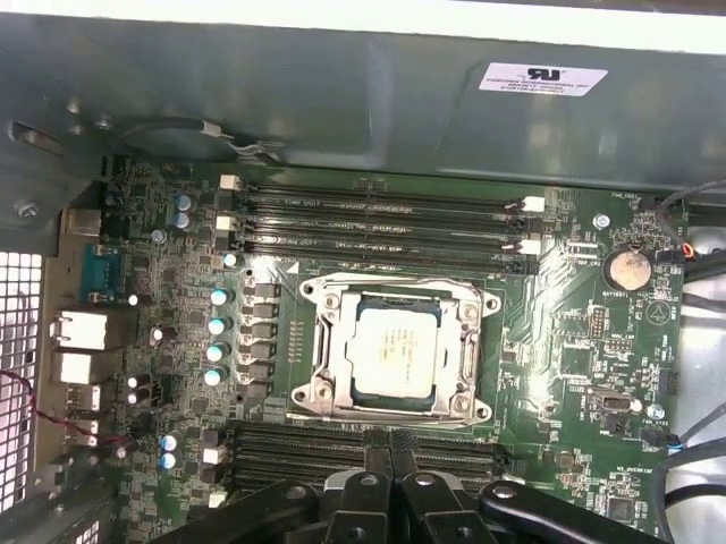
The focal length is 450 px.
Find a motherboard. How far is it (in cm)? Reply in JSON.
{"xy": [315, 306], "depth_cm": 23.8}
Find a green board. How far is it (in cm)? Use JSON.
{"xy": [571, 334], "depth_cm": 23.3}
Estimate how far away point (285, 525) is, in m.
0.101
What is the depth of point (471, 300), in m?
0.230
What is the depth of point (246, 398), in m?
0.240
